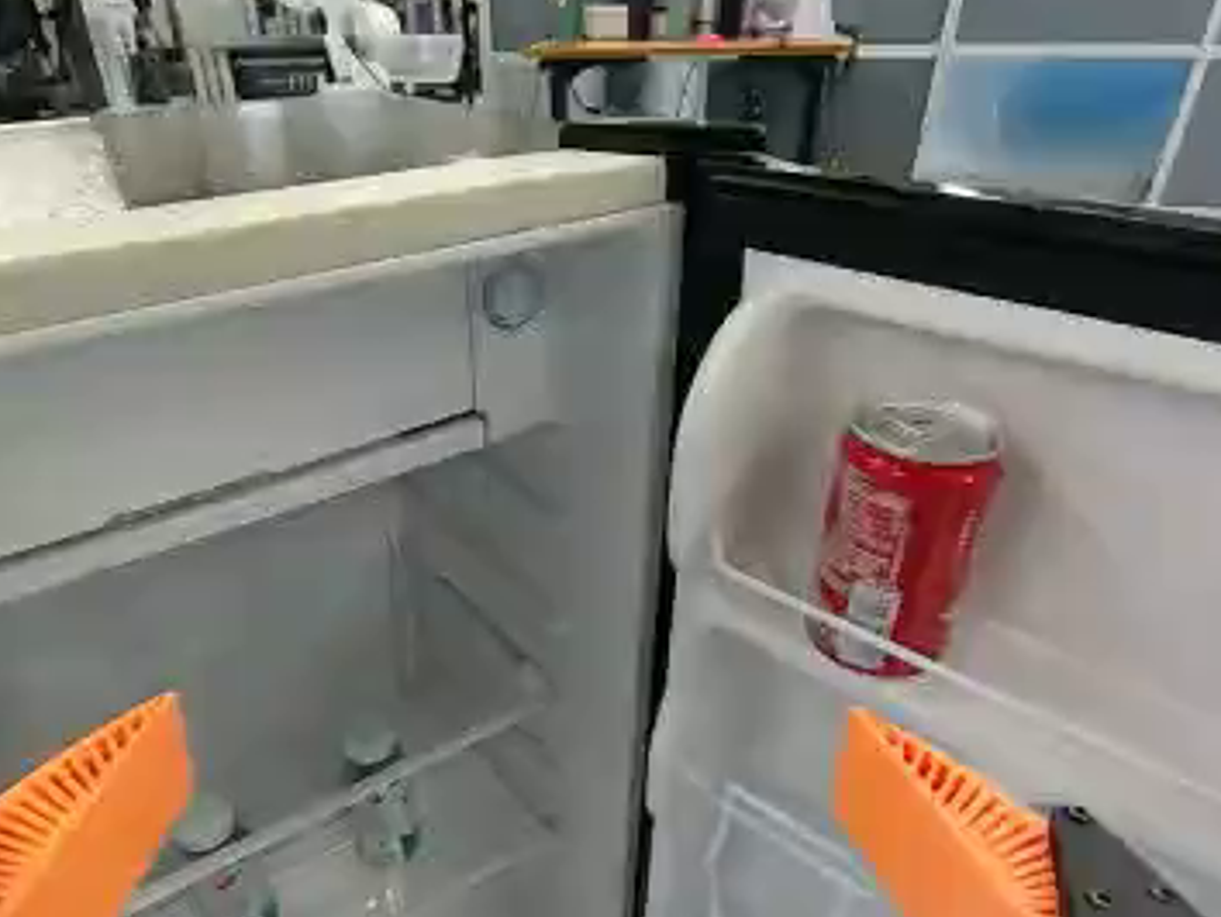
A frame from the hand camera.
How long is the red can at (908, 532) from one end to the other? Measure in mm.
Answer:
107 mm
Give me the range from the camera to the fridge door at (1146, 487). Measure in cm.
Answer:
28.6 cm
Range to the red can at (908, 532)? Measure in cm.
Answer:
29.8 cm
